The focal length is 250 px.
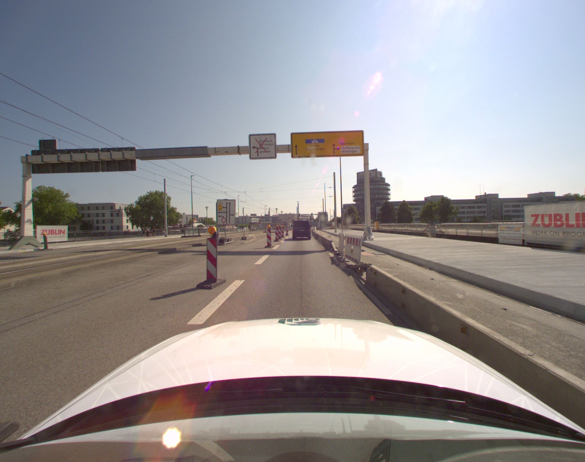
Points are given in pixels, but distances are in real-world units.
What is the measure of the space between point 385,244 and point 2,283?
15.2 meters

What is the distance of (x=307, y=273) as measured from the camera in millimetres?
7645

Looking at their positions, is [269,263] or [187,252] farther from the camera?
[187,252]

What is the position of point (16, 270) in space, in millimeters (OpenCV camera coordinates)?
(-8627, 1204, 8154)

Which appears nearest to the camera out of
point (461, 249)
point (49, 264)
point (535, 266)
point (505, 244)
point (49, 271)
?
point (535, 266)

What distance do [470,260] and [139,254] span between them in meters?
13.4

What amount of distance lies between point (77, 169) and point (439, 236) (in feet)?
99.9

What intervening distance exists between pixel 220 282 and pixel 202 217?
14194 mm

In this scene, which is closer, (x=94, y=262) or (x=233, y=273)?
(x=233, y=273)

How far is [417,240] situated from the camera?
54.7 ft

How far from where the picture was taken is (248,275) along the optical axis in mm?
7571

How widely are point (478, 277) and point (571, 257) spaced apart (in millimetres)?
4259

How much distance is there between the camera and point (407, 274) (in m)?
7.35

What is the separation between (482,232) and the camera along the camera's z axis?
49.0ft

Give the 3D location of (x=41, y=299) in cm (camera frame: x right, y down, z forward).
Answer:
(-517, 138, 538)

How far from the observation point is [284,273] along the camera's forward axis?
7.76 m

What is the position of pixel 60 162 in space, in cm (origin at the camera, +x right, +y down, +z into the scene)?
(-1968, -574, 2176)

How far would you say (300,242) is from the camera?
21.4 m

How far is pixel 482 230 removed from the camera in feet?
48.9

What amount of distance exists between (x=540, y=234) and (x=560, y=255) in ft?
11.1

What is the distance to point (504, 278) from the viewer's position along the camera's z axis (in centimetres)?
580

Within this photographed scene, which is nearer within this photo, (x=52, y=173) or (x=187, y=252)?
(x=187, y=252)

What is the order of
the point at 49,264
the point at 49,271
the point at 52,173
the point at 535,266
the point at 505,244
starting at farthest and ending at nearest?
1. the point at 52,173
2. the point at 505,244
3. the point at 49,264
4. the point at 49,271
5. the point at 535,266
